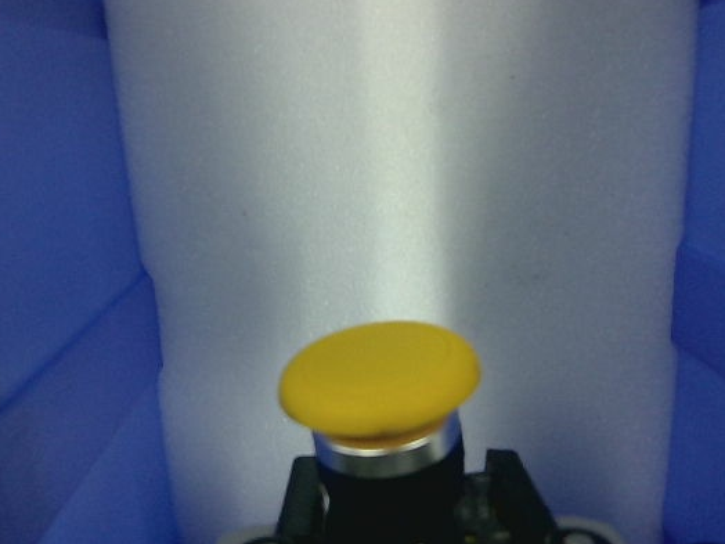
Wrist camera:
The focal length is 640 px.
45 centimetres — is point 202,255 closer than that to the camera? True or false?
true

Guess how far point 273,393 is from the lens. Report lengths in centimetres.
approximately 21.7 centimetres

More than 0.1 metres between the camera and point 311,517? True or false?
true

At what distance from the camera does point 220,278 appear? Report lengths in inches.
approximately 8.1 inches

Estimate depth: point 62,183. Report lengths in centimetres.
approximately 15.1 centimetres

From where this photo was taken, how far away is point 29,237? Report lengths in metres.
approximately 0.134 metres

